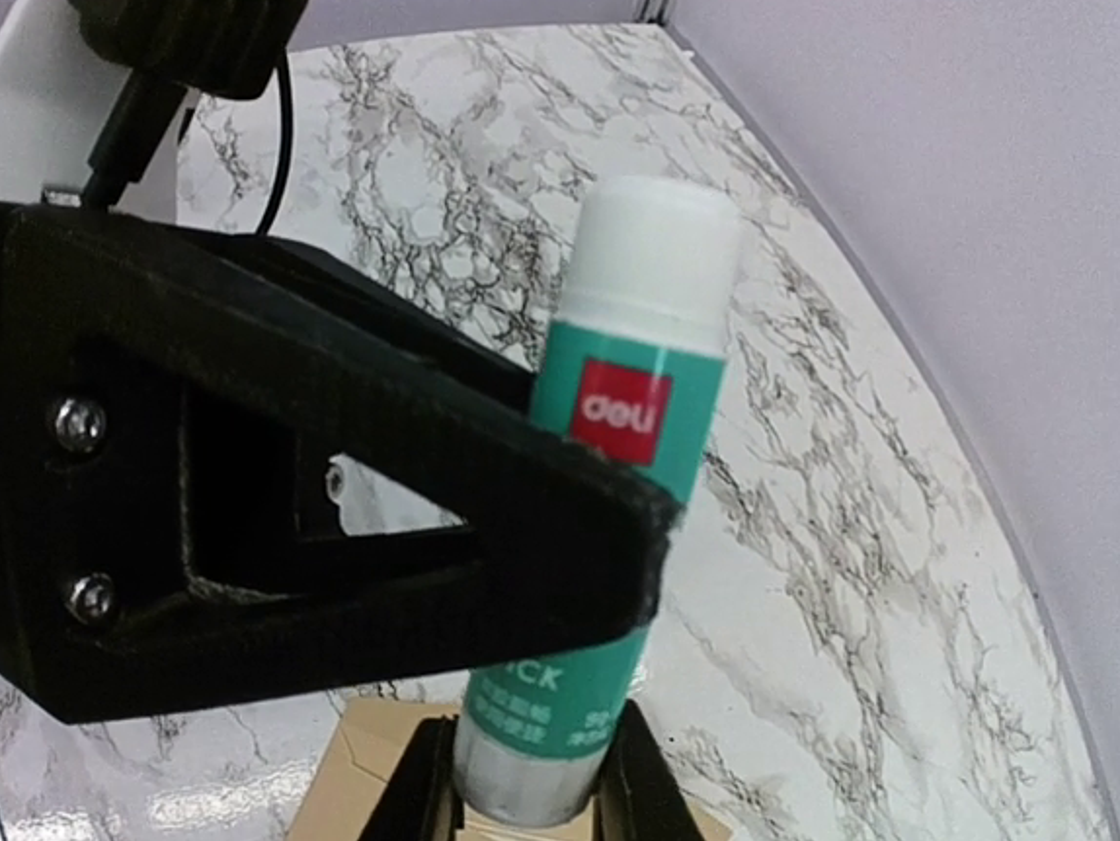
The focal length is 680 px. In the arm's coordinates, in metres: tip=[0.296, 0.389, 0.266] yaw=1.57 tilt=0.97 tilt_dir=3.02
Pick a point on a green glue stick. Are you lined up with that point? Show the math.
Green glue stick: pixel (629, 379)
Where the gripper would land if lowered vertically: (506, 745)
Error right in the image ≈ 0.002 m
Error up in the image ≈ 0.031 m
Image right, in the arm's axes = (cos(yaw), sin(yaw)) = (cos(1.57), sin(1.57)) = (0.001, 1.000)
Image up, in the arm's axes = (-sin(yaw), cos(yaw)) = (-1.000, 0.001)
Move = error right · image right + error up · image up = 0.002 · (0.001, 1.000) + 0.031 · (-1.000, 0.001) = (-0.031, 0.002) m
Target = tip + move = (0.296, 0.389) + (-0.031, 0.002) = (0.265, 0.391) m
Length of the move = √((-0.031)² + 0.002²) = 0.031 m
Lined up (within 0.02 m)? 0.031 ≥ 0.02, so no
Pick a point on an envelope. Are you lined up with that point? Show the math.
Envelope: pixel (373, 730)
Where the gripper would land if lowered vertically: (506, 745)
Error right in the image ≈ -0.024 m
Error up in the image ≈ 0.008 m
Image right, in the arm's axes = (cos(yaw), sin(yaw)) = (cos(1.57), sin(1.57)) = (0.001, 1.000)
Image up, in the arm's axes = (-sin(yaw), cos(yaw)) = (-1.000, 0.001)
Move = error right · image right + error up · image up = -0.024 · (0.001, 1.000) + 0.008 · (-1.000, 0.001) = (-0.008, -0.024) m
Target = tip + move = (0.296, 0.389) + (-0.008, -0.024) = (0.288, 0.365) m
Length of the move = √((-0.008)² + (-0.024)²) = 0.025 m
Lined up (within 0.02 m)? 0.025 ≥ 0.02, so no
